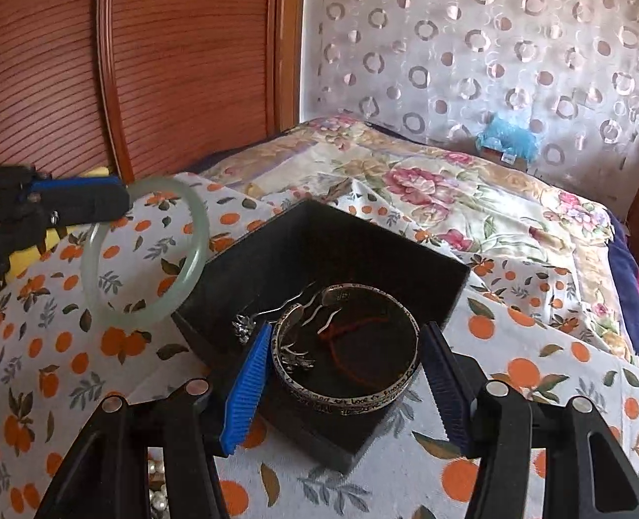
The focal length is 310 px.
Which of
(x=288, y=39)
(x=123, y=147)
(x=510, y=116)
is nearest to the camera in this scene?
(x=123, y=147)

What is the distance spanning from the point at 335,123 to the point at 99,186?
4.315ft

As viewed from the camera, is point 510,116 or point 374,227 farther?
point 510,116

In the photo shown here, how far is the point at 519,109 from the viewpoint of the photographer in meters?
1.388

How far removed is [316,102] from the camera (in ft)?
6.817

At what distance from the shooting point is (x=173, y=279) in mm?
241

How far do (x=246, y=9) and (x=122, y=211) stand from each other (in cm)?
115.4

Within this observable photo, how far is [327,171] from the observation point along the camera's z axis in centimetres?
102.4

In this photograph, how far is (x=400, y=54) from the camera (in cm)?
156.9

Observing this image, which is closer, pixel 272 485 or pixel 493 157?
pixel 272 485

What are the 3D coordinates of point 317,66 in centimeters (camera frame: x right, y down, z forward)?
(-4.4, -139.3, 190.0)

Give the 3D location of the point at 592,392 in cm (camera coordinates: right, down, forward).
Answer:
(19.8, 10.2, 14.2)

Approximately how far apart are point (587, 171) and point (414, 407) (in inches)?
78.97

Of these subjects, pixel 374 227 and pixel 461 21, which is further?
pixel 461 21

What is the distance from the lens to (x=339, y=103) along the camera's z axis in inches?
78.73

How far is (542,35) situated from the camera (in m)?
1.019

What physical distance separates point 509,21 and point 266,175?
1653mm

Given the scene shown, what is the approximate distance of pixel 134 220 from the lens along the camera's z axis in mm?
310

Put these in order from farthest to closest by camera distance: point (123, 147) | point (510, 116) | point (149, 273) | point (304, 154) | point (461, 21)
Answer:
point (510, 116)
point (461, 21)
point (304, 154)
point (123, 147)
point (149, 273)

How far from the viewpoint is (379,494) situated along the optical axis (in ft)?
0.402

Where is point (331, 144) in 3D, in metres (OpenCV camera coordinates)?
(0.043, -0.459, 1.161)

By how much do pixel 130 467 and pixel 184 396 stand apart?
2.7 centimetres

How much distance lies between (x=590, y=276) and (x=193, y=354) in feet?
3.149
